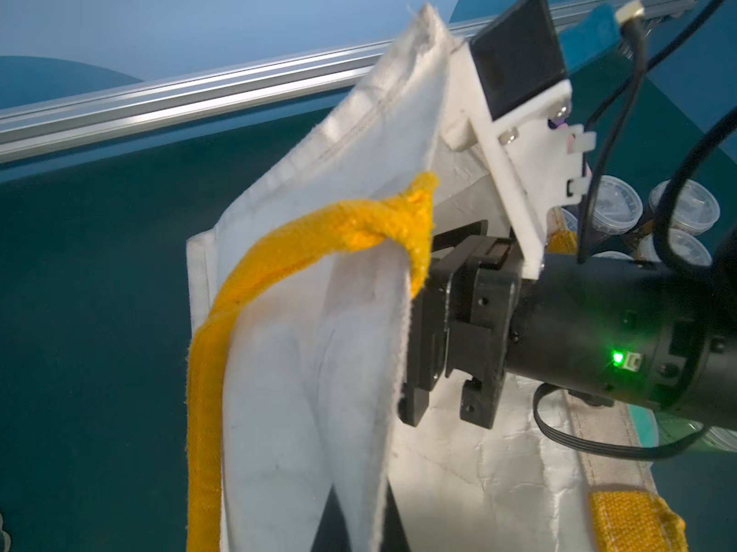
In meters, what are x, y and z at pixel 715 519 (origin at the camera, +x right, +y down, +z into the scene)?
(0.333, 0.219, 0.299)

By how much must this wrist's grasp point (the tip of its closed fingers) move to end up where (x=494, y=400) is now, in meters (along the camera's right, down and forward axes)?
(0.052, -0.011, 0.025)

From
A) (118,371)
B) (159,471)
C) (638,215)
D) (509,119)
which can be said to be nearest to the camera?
(509,119)

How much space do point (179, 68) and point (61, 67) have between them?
10.9 cm

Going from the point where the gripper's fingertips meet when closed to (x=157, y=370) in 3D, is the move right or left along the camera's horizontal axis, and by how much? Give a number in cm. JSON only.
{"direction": "left", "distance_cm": 20.4}

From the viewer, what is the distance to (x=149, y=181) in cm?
37.5

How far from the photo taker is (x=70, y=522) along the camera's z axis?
0.770ft

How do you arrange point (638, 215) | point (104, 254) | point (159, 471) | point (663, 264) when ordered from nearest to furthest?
point (663, 264) < point (159, 471) < point (104, 254) < point (638, 215)

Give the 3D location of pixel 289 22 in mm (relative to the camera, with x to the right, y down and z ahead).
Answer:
(-95, -282, 380)

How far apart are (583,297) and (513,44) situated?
91 mm

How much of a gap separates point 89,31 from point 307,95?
23.3 centimetres

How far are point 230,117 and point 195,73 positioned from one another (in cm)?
7.5

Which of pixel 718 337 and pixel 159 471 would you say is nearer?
pixel 718 337

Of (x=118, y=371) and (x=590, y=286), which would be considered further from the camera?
(x=118, y=371)

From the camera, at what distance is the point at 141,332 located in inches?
11.90

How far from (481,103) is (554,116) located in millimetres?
30

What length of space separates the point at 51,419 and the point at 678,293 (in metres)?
0.445

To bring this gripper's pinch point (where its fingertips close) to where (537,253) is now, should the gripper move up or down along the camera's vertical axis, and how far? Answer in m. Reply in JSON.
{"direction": "up", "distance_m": 0.063}

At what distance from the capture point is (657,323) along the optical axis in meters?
0.118

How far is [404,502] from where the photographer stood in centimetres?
18.1

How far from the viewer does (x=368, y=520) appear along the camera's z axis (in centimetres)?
6.6

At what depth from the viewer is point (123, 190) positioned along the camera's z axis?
0.365m

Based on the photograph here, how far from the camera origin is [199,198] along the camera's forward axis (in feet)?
1.226

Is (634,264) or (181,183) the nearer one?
(634,264)

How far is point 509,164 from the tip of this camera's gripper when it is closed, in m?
0.109

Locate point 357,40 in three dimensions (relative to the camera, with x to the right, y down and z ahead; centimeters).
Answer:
(-1.6, -29.7, 43.3)

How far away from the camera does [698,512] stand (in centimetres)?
30.0
